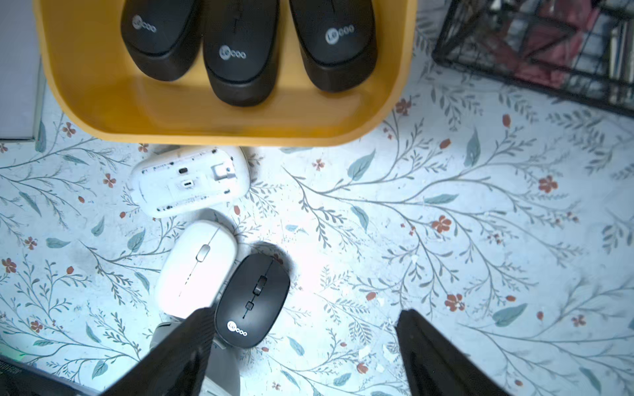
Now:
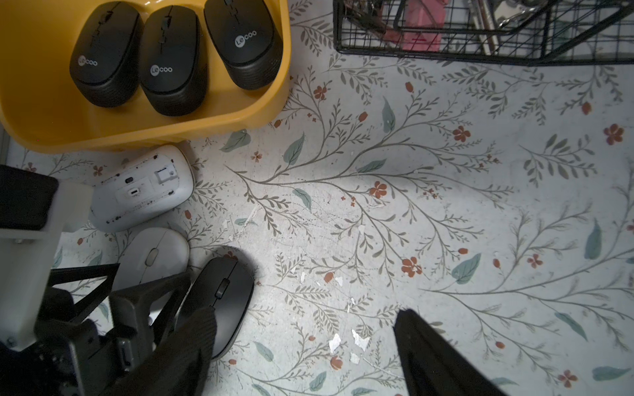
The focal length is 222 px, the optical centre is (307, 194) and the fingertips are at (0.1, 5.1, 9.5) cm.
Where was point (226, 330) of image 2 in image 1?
[262, 322]
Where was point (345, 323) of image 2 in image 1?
[378, 338]
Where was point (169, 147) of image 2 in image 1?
[230, 142]
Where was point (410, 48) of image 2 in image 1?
[523, 75]
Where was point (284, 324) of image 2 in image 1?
[319, 328]
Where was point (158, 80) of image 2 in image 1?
[227, 64]
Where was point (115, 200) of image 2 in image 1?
[167, 189]
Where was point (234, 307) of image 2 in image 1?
[271, 304]
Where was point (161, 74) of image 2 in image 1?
[232, 59]
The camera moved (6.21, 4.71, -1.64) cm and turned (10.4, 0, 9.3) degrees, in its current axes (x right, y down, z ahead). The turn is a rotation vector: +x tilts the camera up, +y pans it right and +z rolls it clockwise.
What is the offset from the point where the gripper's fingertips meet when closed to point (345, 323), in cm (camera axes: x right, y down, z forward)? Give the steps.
Match in image 1: (378, 338)
Lens distortion: small
Without the rotation = (378, 338) rotated by (-10.4, 0, -9.3) degrees = (418, 387)
Parallax in x = 418 − 345 = 73 px
Pixels from centre = 418 − 307 = 111 px
Depth = (focal length × move right − pixels from centre × move ahead) ÷ parallax = (222 × 6.21 − 111 × (-1.64)) ÷ 73 = (1378.62 − (-182.04)) ÷ 73 = 1560.66 ÷ 73 = 21.4 cm
Right of the camera ≈ 3.7 cm
Down from the camera ≈ 11.7 cm
From the fingertips = (right, down, depth) − fingertips = (3.7, 11.7, 21.4) − (0.1, 5.1, 9.5) = (3.6, 6.6, 11.9) cm
Between the fingers? no
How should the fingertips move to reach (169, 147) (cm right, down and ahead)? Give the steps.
Match in image 1: (230, 142)
Lens distortion: small
Without the rotation = (230, 142) rotated by (-10.4, 0, -9.3) degrees = (228, 196)
Parallax in x = 228 − 169 = 59 px
Pixels from centre = 228 − 307 = -79 px
Depth = (focal length × move right − pixels from centre × move ahead) ÷ parallax = (222 × 6.21 − (-79) × (-1.64)) ÷ 59 = (1378.62 − 129.56) ÷ 59 = 1249.06 ÷ 59 = 21.2 cm
Right of the camera ≈ -13.1 cm
Down from the camera ≈ -4.1 cm
From the fingertips = (right, down, depth) − fingertips = (-13.1, -4.1, 21.2) − (0.1, 5.1, 9.5) = (-13.2, -9.2, 11.7) cm
Between the fingers? no
